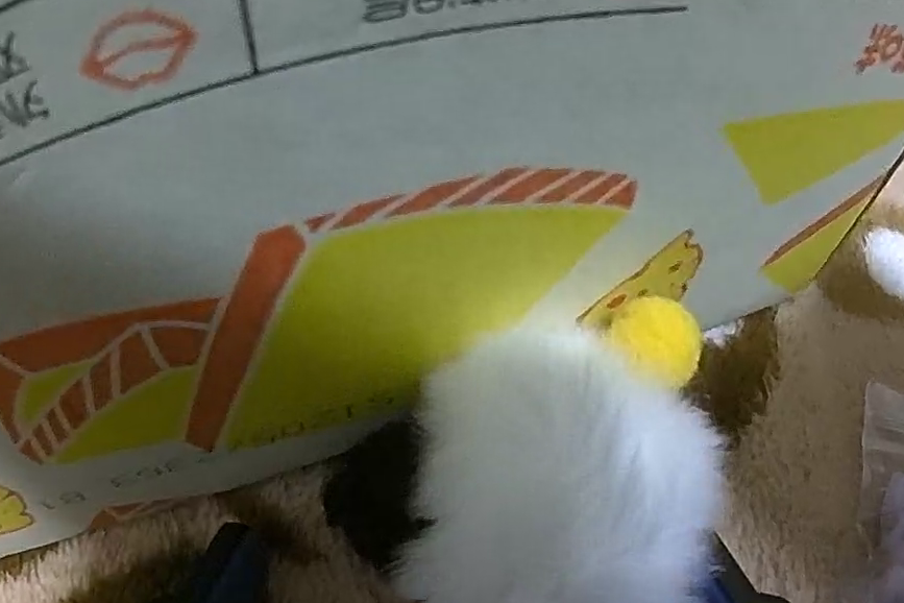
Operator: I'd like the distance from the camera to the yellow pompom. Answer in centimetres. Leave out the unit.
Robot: 9.7
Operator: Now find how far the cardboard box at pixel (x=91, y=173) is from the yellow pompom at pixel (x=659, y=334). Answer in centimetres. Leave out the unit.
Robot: 8.1
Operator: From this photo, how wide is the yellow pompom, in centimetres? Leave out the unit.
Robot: 1.5
